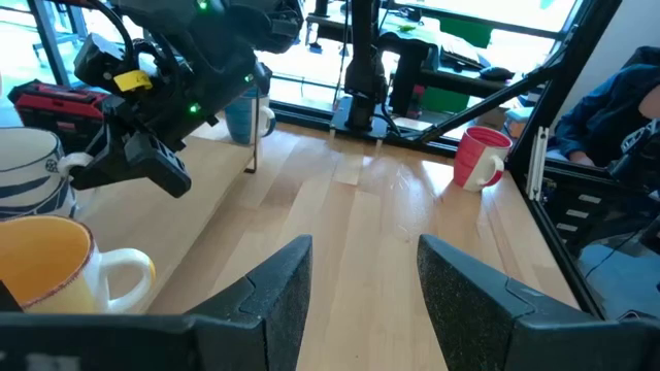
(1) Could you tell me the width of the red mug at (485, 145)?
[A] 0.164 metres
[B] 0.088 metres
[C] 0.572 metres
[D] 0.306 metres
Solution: B
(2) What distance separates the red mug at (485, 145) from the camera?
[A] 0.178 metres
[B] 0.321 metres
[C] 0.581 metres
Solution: C
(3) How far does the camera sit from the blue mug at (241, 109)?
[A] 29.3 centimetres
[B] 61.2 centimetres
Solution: B
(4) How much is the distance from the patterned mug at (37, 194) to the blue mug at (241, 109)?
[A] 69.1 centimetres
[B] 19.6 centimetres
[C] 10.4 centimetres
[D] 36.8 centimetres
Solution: D
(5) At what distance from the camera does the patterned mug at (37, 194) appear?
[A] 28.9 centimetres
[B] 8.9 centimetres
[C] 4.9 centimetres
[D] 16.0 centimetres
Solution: A
